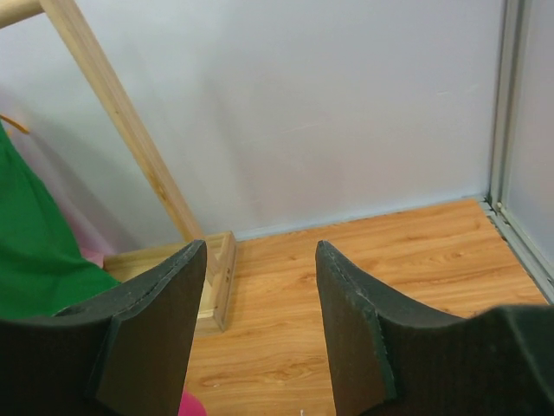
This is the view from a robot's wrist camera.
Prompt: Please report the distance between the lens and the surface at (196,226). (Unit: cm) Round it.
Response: ~64 cm

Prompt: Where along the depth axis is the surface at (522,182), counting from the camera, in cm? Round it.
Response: ~63 cm

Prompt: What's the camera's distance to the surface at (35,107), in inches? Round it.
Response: ~27 in

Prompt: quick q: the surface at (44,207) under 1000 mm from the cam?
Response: Yes

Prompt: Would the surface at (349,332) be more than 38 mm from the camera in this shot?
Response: Yes

